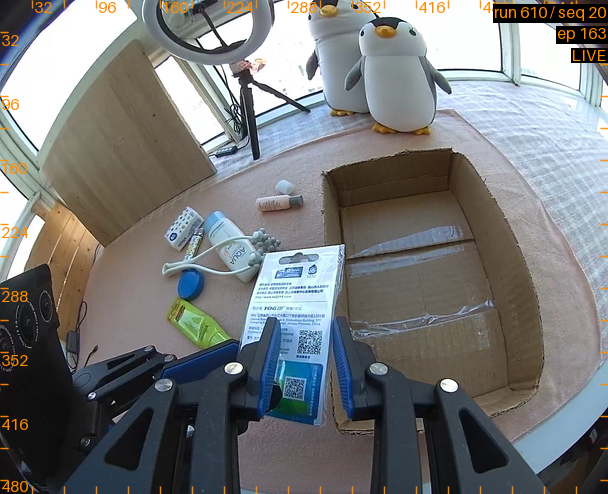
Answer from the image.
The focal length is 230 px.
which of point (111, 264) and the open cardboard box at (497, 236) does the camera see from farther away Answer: point (111, 264)
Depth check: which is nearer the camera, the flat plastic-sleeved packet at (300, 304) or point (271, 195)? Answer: flat plastic-sleeved packet at (300, 304)
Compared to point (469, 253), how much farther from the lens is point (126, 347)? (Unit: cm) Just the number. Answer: 12.6
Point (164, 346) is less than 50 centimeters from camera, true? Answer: yes
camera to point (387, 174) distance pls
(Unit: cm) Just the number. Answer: 25.3
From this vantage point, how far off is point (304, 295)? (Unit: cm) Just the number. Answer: 13.5
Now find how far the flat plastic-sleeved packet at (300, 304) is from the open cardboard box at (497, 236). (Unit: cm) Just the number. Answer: 19.6
